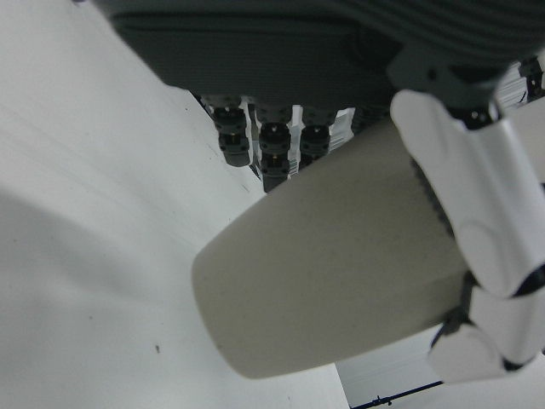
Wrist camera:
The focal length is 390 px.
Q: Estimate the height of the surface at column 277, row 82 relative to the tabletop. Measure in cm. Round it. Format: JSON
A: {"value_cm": 19}
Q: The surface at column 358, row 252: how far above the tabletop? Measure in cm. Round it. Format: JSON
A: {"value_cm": 19}
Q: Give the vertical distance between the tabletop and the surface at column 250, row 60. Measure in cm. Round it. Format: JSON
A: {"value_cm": 19}
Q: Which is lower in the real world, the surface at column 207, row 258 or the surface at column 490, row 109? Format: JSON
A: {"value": "surface at column 207, row 258"}
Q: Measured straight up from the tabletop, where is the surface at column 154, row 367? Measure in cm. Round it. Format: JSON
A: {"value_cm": 0}
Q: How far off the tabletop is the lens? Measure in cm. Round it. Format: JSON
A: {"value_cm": 19}
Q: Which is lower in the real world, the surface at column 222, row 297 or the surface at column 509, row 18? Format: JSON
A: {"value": "surface at column 222, row 297"}
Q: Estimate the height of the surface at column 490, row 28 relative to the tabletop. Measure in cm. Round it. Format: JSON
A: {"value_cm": 22}
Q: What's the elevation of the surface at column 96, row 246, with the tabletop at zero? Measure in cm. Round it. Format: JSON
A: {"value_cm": 0}
